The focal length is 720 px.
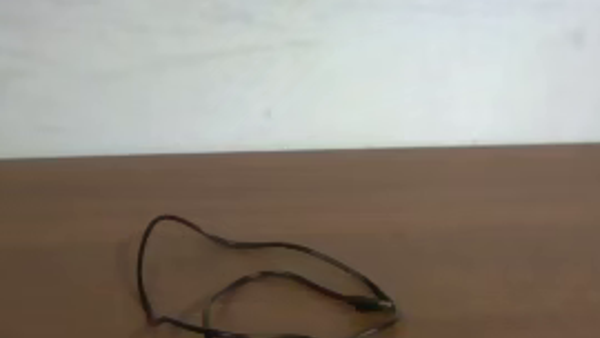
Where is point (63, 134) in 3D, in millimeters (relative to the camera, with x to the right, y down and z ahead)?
(-202, -30, 601)

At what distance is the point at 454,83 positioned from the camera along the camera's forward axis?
66.4 centimetres

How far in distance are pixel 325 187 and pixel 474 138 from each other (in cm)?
17.9

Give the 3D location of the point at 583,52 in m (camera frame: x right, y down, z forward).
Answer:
(0.243, -0.099, 0.681)

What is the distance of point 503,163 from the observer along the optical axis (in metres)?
0.659

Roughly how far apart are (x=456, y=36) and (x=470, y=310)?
0.929 ft

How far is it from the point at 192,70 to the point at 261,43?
6.1 centimetres

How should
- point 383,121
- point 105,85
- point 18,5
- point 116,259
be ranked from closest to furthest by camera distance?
point 116,259, point 18,5, point 105,85, point 383,121

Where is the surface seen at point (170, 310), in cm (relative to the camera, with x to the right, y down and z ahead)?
(-7.7, 8.3, 41.5)

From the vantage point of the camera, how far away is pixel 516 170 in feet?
2.119

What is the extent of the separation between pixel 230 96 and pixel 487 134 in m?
0.242

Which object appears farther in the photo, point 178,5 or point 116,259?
point 178,5

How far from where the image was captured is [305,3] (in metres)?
0.606

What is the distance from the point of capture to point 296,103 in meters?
0.639

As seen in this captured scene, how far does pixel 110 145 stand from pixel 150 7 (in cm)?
12.2

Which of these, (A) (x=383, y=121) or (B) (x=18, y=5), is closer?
(B) (x=18, y=5)

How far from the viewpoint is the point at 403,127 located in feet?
2.204

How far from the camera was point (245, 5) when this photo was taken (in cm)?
59.5

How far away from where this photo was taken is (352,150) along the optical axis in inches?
26.10

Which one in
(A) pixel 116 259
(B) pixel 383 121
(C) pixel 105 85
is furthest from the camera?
(B) pixel 383 121

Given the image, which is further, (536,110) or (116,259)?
(536,110)

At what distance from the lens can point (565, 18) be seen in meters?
0.664

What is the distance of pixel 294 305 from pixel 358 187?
0.590ft
